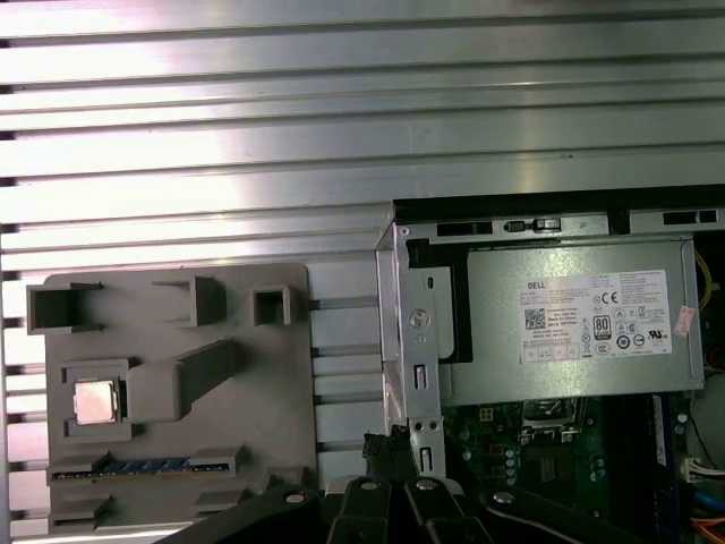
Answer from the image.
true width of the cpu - 3 centimeters
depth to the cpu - 35 centimeters
